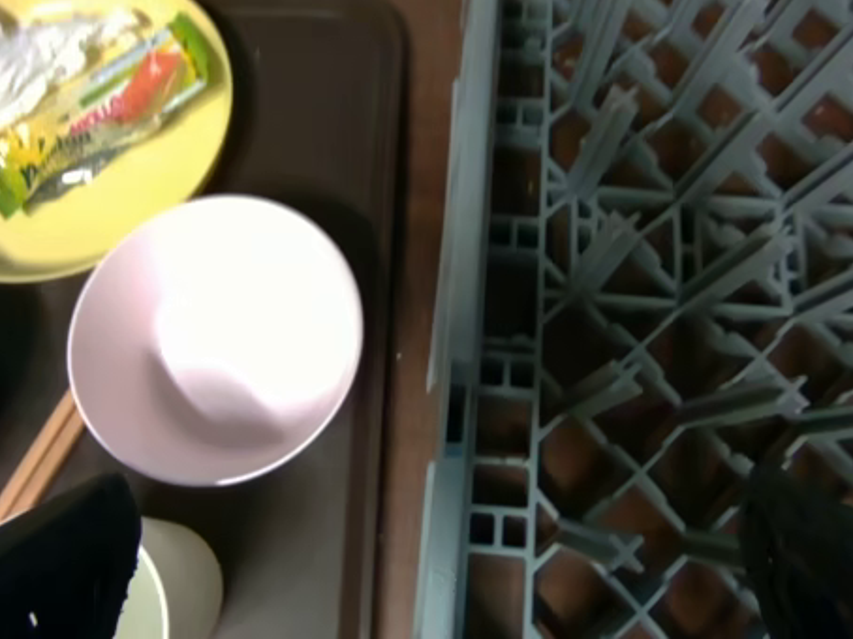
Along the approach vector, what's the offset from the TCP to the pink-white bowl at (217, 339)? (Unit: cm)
Close to 18.1 cm.
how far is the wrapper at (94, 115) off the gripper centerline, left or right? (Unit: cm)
I'd say 17.3 cm left.
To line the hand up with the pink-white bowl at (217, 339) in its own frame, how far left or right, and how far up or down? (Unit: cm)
Move the gripper 10.0 cm left and 6.6 cm down.
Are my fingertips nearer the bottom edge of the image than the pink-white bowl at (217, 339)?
Yes.
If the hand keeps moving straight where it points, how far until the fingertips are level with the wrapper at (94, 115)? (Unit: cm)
Close to 25.1 cm.
